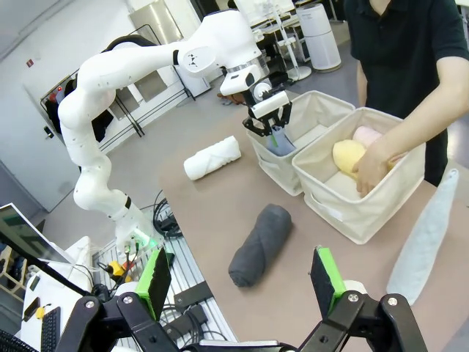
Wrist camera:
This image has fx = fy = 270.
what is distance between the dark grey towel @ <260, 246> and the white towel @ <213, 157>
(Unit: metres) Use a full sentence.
Measured point to point, the dark grey towel @ <260, 246> and the white towel @ <213, 157> are 0.442 m apart.

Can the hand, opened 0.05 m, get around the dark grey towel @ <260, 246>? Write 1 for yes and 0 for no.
0

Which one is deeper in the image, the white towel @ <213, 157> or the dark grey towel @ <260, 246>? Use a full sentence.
For the dark grey towel @ <260, 246> versus the white towel @ <213, 157>, the deeper object is the white towel.

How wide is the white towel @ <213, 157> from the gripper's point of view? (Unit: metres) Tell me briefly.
Width-wise, the white towel @ <213, 157> comes in at 0.087 m.

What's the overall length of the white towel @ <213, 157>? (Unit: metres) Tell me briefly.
At its longest, the white towel @ <213, 157> measures roughly 0.211 m.

